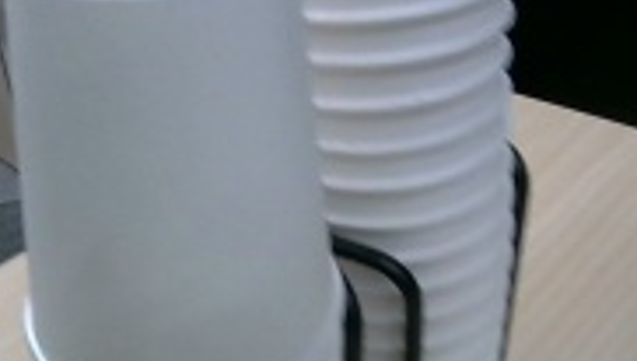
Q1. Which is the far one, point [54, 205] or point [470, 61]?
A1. Point [470, 61]

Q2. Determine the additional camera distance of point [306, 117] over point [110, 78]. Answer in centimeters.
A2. Approximately 3.6 centimetres

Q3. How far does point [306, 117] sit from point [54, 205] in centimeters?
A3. Approximately 6.0 centimetres

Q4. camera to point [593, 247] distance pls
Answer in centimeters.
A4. Approximately 44.1 centimetres

